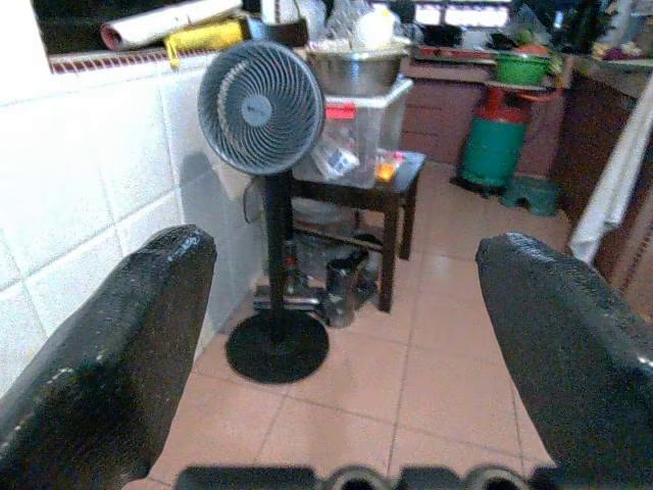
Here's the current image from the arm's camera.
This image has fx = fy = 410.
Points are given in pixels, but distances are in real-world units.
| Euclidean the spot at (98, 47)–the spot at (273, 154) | 354 mm |
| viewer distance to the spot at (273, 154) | 800 mm |
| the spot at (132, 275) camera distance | 73 mm |
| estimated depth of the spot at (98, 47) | 732 mm |
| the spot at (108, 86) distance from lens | 702 mm |
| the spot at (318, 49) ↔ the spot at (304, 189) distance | 366 mm |
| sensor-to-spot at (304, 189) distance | 1186 mm |
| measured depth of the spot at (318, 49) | 1044 mm |
